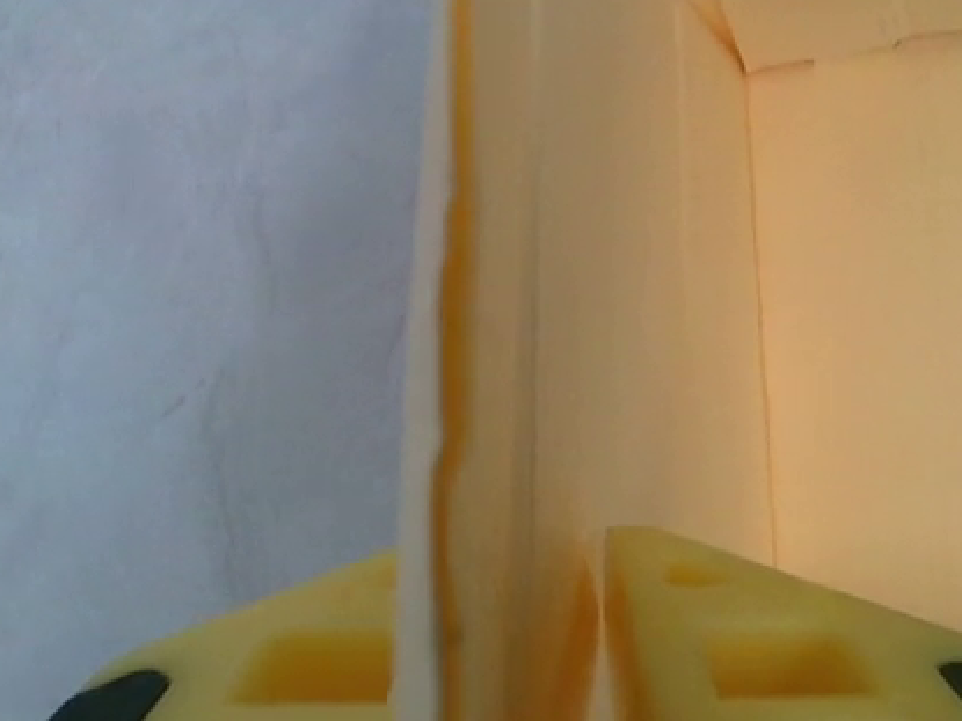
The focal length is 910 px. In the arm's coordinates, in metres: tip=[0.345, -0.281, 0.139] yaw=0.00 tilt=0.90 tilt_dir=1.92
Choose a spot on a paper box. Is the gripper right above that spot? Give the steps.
Paper box: pixel (861, 258)
Spot straight below the gripper: (548, 577)
Error right in the picture ≈ 0.029 m
Error up in the picture ≈ 0.068 m
Picture right, in the arm's axes = (cos(yaw), sin(yaw)) = (cos(0.00), sin(0.00)) = (1.000, 0.000)
Picture up, in the arm's axes = (-sin(yaw), cos(yaw)) = (0.000, 1.000)
Move = error right * picture right + error up * picture up = 0.029 * (1.000, 0.000) + 0.068 * (0.000, 1.000) = (0.029, 0.068) m
Goal = tip + move = (0.345, -0.281) + (0.029, 0.068) = (0.374, -0.213) m
Length of the move = sqrt(0.029^2 + 0.068^2) = 0.074 m
Lined up (within 0.02 m)? 0.074 >= 0.02, so no
